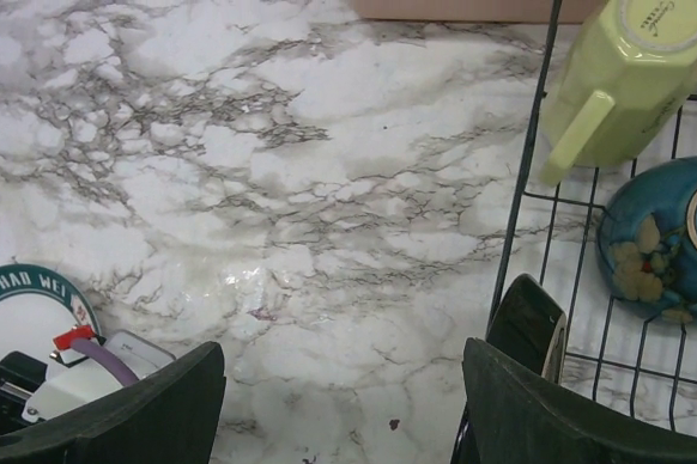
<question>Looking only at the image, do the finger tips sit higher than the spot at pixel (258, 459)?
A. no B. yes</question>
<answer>B</answer>
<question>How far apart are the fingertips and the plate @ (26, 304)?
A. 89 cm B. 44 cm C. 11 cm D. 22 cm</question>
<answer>B</answer>
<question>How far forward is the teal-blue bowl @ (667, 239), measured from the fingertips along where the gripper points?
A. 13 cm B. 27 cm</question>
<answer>A</answer>
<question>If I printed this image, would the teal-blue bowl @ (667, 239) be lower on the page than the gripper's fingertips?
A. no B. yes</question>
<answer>A</answer>
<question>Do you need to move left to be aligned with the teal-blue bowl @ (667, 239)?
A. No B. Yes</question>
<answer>A</answer>
